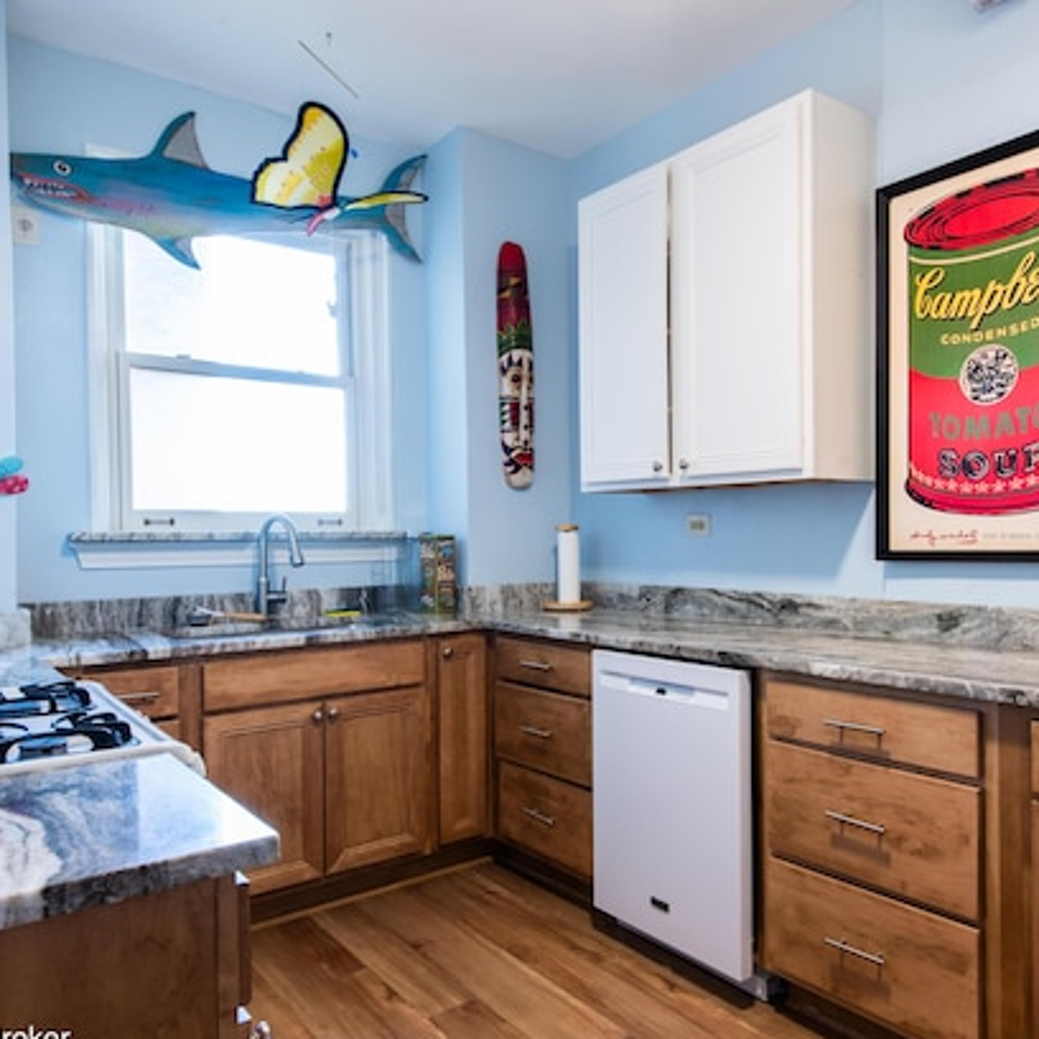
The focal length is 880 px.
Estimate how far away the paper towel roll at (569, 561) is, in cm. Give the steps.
Endpoints: (568, 523), (568, 608)
True span ≈ 32.1 cm
Span in the image = 608 - 523 = 85 px
Distance = focal length × true span / span in the image = 880 × 32.1 / 85 = 332.3 cm
